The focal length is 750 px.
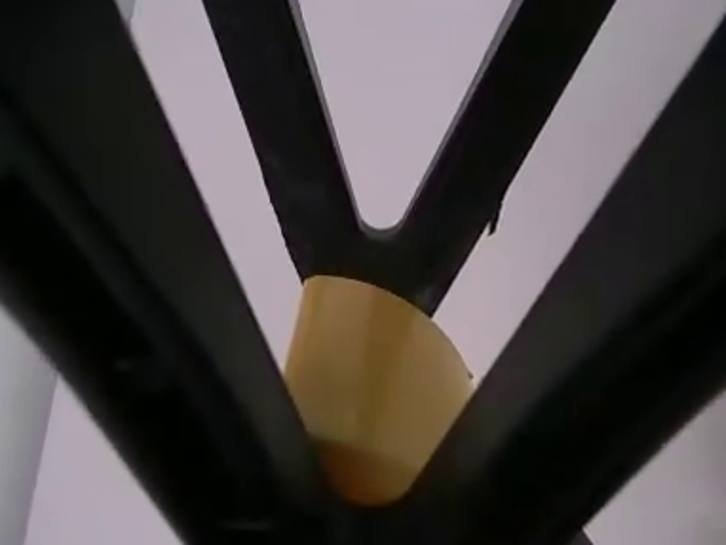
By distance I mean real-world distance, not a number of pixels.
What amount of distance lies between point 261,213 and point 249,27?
29.0cm

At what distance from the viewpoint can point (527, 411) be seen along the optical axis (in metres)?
0.045

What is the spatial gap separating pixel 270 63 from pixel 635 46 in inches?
8.42

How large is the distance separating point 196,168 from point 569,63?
34.7cm

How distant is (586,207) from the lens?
268 mm

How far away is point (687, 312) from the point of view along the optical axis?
0.037 meters

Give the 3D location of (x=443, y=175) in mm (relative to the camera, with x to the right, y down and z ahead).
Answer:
(10, -12, 94)

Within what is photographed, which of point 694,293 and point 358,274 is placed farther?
point 358,274

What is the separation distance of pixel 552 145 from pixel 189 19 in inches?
9.88

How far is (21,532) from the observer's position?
0.498 m

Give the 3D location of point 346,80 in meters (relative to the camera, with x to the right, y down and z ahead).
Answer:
(-0.007, -0.090, 0.351)

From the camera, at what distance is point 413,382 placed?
2.88 inches

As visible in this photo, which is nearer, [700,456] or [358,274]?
[358,274]

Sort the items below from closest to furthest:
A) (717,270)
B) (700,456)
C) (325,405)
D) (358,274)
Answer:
(717,270), (325,405), (358,274), (700,456)

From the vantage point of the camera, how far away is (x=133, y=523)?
409mm

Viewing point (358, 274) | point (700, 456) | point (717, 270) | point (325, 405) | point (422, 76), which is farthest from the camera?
point (422, 76)

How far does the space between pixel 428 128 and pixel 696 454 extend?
167 millimetres

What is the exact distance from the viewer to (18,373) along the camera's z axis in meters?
0.480

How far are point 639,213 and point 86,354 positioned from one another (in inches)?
1.24

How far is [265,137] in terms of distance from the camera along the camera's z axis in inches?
3.65

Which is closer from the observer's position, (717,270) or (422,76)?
(717,270)

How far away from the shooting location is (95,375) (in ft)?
0.132

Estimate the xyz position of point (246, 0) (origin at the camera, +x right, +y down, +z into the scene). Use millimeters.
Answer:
(-13, -32, 87)
